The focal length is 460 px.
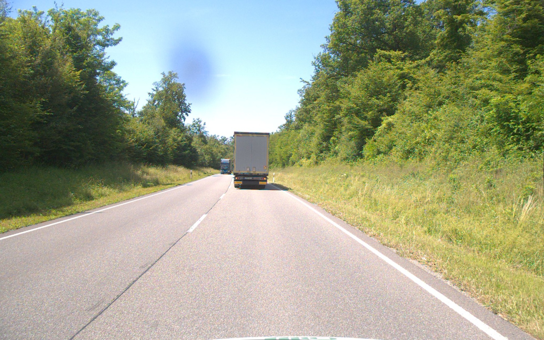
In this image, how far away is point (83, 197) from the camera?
21260 millimetres

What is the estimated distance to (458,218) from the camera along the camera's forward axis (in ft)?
40.9

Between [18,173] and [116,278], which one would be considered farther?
[18,173]

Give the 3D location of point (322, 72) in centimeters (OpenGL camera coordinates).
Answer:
(557, 1106, -5585)

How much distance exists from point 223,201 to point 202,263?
13.5 m

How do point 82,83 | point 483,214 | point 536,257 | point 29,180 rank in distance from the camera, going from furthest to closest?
point 82,83 > point 29,180 > point 483,214 > point 536,257

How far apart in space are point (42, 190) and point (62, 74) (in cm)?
887

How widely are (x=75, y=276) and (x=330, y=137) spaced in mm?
61077

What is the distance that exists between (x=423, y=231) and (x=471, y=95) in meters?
14.4

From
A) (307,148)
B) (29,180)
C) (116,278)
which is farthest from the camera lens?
(307,148)

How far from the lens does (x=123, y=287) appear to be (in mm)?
5996

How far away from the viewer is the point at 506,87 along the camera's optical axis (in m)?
21.5

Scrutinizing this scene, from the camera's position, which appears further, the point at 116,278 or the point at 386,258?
the point at 386,258

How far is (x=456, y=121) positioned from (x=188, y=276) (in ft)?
70.6

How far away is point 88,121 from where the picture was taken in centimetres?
3434

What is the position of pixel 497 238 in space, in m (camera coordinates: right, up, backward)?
(4.39, -1.35, -9.06)

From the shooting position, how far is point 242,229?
11.6 metres

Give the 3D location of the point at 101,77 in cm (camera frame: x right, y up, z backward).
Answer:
(-1468, 715, -3840)

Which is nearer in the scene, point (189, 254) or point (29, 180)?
point (189, 254)

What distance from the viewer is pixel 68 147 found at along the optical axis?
97.9ft

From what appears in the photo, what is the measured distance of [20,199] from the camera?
18928 millimetres

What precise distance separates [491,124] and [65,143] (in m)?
25.4

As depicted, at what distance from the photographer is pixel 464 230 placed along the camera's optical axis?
10.3 m
